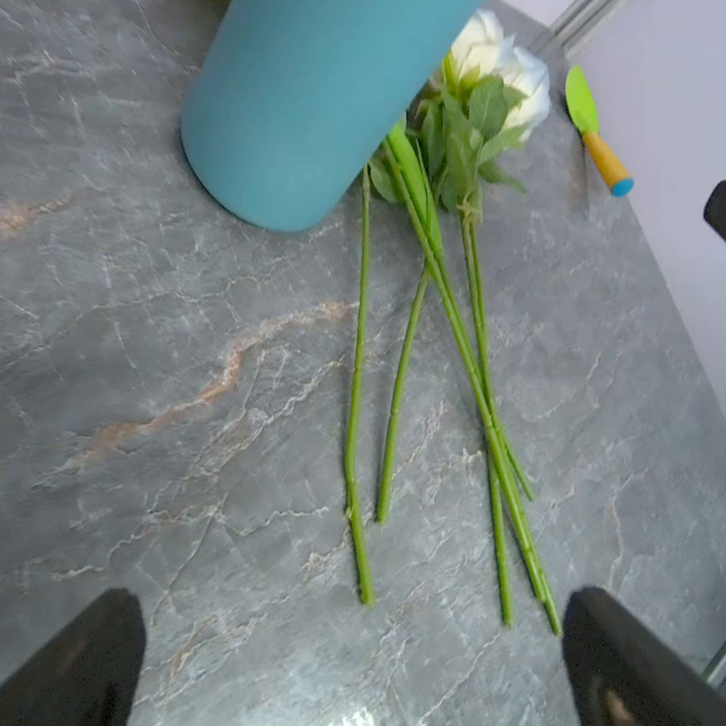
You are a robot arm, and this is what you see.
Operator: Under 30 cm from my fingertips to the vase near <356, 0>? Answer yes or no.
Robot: Yes
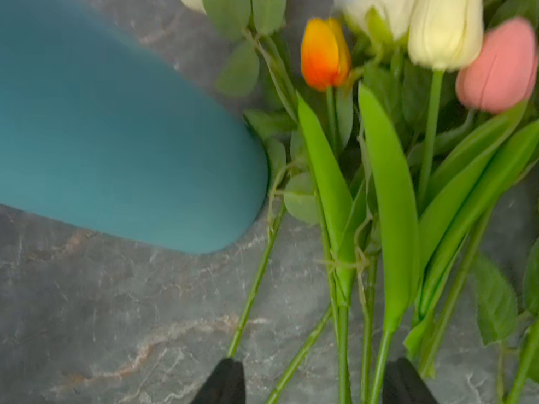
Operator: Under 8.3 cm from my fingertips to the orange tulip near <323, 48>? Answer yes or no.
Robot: No
